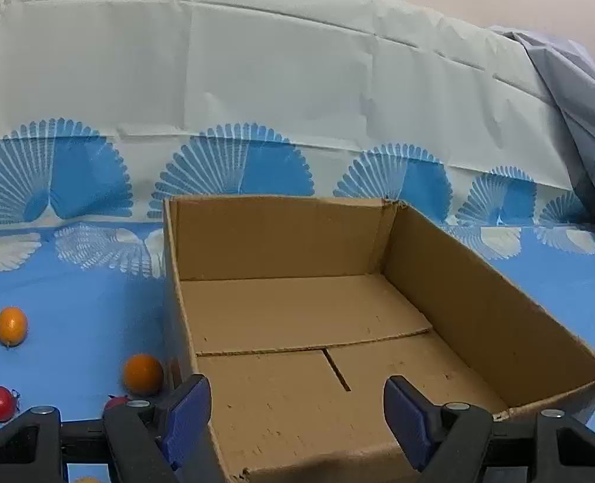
<question>When you look at this picture and think about how far things are from the camera, which would you say is nearer, pixel (487,366) or pixel (108,163)?</question>
<answer>Pixel (487,366) is nearer the lens.</answer>
<question>How much further from the lens than pixel (329,272) is pixel (405,193) (mm)?</question>
<answer>Roughly 280 millimeters.</answer>
<question>How much distance lies between pixel (480,341) and pixel (108,163), point to point (mm)?</question>
<answer>~554 millimeters</answer>
